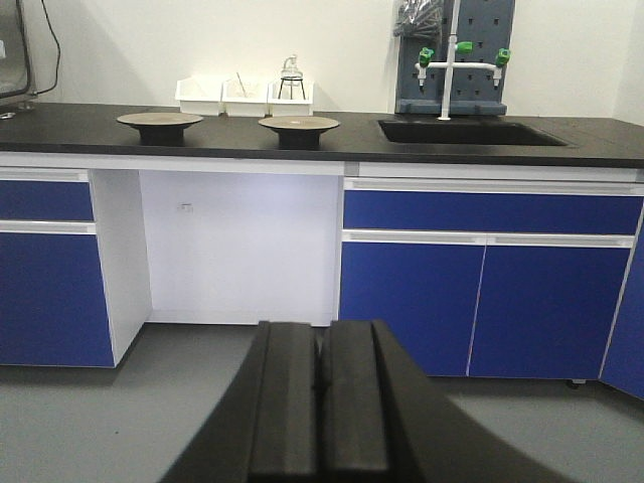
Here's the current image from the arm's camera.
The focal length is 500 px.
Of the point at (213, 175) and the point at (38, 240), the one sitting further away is the point at (213, 175).
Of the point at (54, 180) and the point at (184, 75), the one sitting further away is the point at (184, 75).
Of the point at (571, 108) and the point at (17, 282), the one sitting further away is the point at (571, 108).
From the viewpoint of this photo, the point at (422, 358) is 1.50 metres away.
